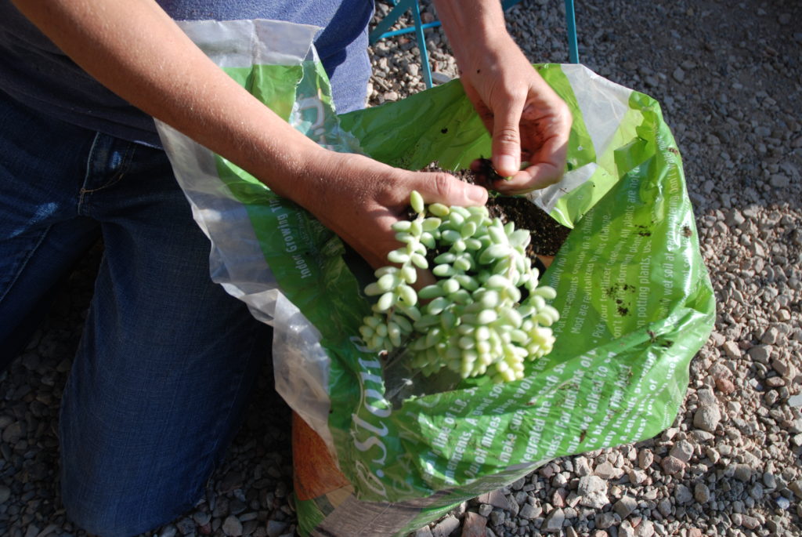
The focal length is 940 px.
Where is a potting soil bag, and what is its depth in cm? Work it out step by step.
Position in the image: (327, 306)
Opposite edges: (178, 181), (684, 366)
Size in the image = sqrt((684 - 178)^2 + (366 - 181)^2) = 539 px
Physical size ≈ 49.0 cm
Distance = focal length * physical size / size in the image = 940 * 49.0 / 539 = 85.5 cm
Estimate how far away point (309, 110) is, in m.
0.953
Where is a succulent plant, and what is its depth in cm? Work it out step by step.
Position in the image: (462, 295)
Opposite edges: (390, 252), (550, 350)
Size in the image = sqrt((550 - 390)^2 + (350 - 252)^2) = 188 px
Physical size ≈ 15.3 cm
Distance = focal length * physical size / size in the image = 940 * 15.3 / 188 = 76.5 cm
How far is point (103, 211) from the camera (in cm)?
100.3
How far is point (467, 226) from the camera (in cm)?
77.3
